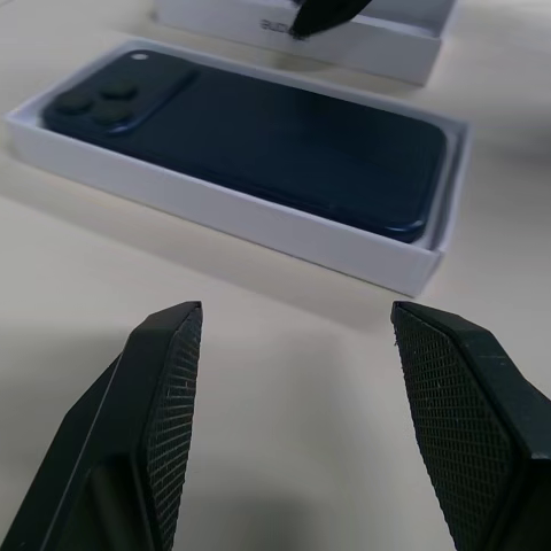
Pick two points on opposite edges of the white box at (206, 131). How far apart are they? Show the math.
Actual size ≈ 15.9 cm
Endpoints: (61, 82), (455, 215)
Apparent size = sqrt((455 - 61)^2 + (215 - 82)^2) = 416 px
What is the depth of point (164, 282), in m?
0.140
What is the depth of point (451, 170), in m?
0.177
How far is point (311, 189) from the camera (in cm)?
14.9
